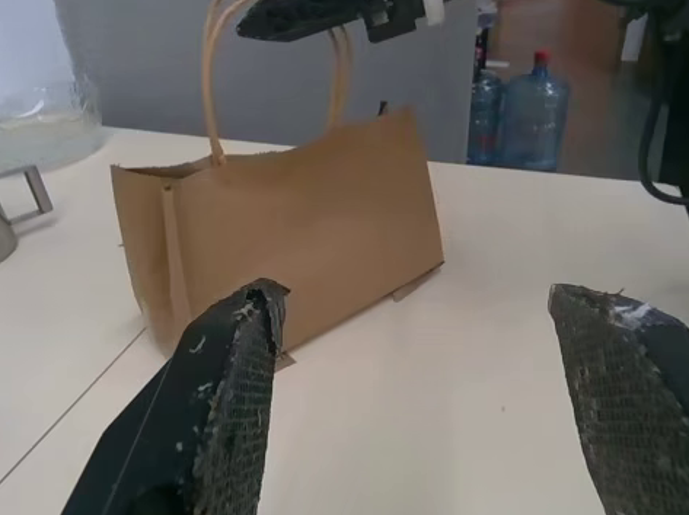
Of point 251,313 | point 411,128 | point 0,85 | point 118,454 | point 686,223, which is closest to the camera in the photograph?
point 118,454

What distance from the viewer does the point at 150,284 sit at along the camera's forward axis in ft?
1.12

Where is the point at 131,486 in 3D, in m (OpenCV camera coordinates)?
(-0.022, 0.023, 0.059)

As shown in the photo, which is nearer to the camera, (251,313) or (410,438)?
(251,313)

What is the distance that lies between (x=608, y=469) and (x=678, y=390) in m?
0.02

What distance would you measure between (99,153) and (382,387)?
0.52m

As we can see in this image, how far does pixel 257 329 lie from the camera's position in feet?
0.28

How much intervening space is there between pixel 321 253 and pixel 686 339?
31.1 cm

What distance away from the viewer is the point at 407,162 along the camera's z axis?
0.40 meters

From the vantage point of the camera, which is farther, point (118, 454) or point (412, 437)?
point (412, 437)

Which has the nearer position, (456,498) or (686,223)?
(456,498)

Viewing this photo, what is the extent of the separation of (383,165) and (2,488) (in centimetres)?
28.7

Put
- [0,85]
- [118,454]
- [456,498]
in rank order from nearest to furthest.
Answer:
[118,454]
[456,498]
[0,85]

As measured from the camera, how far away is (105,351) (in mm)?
387

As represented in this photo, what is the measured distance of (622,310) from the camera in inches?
3.08

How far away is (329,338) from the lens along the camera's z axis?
1.264ft

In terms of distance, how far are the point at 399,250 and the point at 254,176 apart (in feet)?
0.41

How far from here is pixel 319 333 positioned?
390mm

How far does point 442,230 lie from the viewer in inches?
19.41

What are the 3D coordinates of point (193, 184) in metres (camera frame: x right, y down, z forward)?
(-0.082, -0.040, 0.316)

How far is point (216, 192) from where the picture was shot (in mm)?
326

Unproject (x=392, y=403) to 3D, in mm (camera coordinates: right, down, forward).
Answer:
(28, 86, 334)
